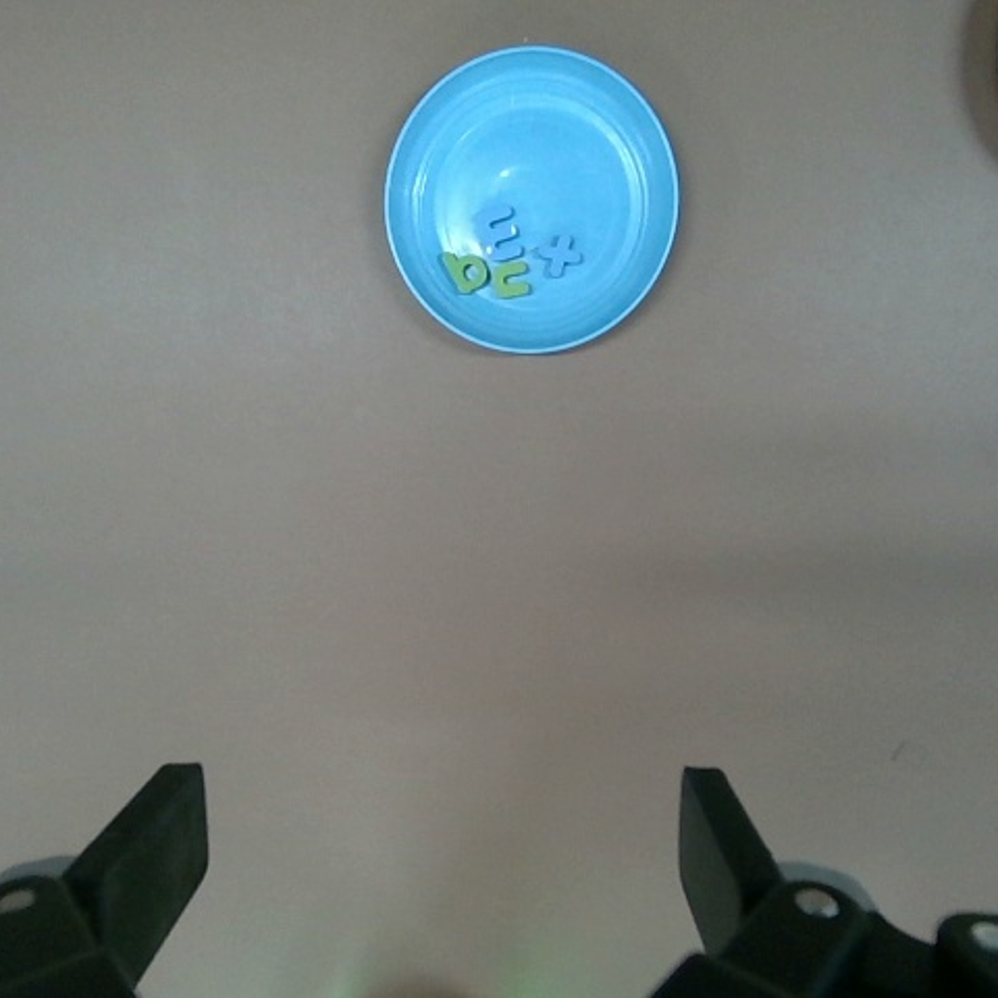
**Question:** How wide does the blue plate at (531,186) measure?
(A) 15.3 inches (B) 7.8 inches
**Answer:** (B) 7.8 inches

